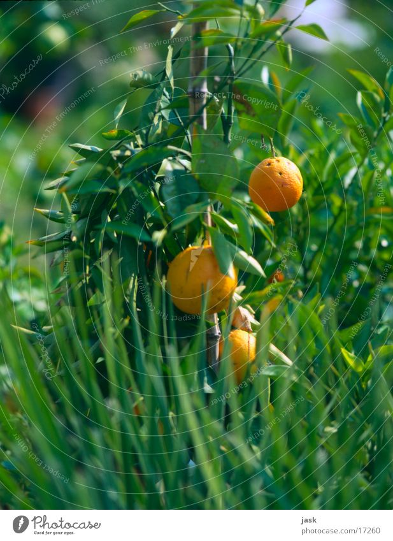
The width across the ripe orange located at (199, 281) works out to 2.9 inches.
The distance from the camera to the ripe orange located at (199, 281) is 37.6 inches.
